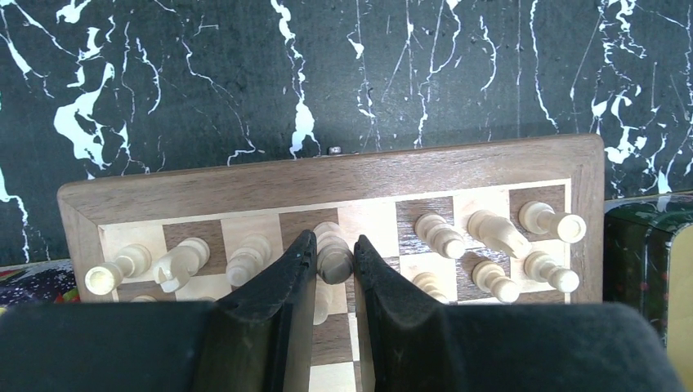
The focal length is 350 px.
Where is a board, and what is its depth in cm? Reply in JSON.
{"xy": [368, 192], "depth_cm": 18.4}
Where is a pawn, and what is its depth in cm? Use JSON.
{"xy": [542, 269], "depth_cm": 18.2}
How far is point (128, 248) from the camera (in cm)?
18.1
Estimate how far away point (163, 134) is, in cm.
20.0
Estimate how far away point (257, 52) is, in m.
0.194
